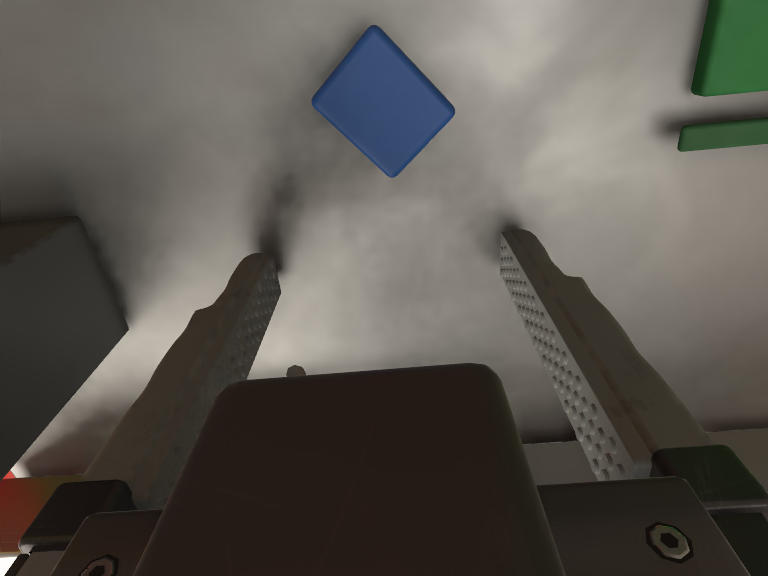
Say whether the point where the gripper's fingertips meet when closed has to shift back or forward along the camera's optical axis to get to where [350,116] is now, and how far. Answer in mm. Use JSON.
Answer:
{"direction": "back", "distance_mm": 49}

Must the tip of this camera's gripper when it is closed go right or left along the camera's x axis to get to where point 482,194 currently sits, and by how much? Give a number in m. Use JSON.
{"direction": "right", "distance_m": 0.033}

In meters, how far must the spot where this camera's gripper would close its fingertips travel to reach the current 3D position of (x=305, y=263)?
0.031

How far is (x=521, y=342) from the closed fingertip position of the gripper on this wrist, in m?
0.068

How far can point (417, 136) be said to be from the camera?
12.2cm

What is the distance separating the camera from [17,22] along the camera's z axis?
136 mm

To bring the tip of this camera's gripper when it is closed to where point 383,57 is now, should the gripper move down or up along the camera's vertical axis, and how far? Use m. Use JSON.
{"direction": "up", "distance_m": 0.047}

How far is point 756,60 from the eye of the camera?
133 millimetres

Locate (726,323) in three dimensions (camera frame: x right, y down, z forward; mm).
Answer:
(137, 14, 187)

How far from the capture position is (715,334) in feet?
0.621

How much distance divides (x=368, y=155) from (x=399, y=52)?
2.6cm

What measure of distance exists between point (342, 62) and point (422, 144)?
28 millimetres

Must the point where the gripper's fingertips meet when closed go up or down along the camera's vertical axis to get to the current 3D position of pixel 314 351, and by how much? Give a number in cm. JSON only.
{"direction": "down", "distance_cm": 3.6}

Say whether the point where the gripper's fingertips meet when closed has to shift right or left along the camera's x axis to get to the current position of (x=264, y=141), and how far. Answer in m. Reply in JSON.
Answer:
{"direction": "left", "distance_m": 0.040}

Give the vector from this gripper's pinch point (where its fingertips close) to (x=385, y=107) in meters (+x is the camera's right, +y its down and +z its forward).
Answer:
(-0.001, -0.037, -0.050)

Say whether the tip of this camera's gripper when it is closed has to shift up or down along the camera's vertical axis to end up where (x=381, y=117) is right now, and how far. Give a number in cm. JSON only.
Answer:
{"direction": "up", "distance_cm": 3.5}

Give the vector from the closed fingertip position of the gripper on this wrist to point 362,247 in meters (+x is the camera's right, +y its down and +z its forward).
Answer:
(-0.009, -0.006, 0.002)

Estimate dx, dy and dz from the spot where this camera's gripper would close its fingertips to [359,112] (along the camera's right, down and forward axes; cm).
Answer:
(-0.7, -3.6, -4.9)

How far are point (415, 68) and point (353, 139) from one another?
2.3 cm

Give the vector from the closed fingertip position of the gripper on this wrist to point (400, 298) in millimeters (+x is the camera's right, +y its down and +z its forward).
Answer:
(5, 13, 13)
